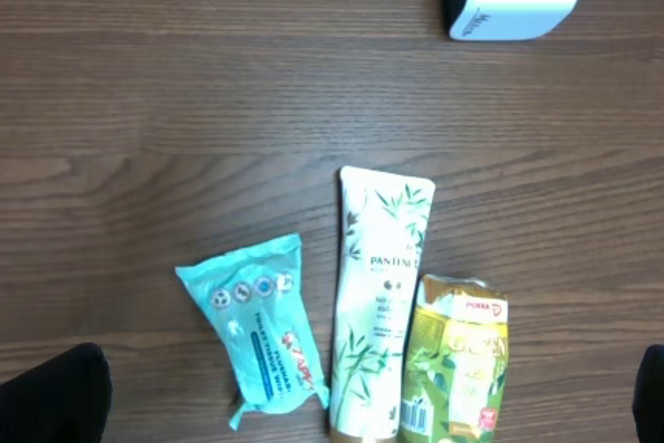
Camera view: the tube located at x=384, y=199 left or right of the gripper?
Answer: right
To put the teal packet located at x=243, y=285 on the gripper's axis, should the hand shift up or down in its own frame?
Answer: down
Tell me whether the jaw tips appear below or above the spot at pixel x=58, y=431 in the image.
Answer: above
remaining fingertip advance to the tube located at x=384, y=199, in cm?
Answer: 26.4 centimeters
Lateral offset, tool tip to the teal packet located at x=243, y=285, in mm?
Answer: left 82 millimeters
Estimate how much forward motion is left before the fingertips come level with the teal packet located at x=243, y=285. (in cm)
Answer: 20.9 centimeters
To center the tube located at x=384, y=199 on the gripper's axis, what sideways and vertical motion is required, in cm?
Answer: right 1.5 centimeters / down 9.5 centimeters
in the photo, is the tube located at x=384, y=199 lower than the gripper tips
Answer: no
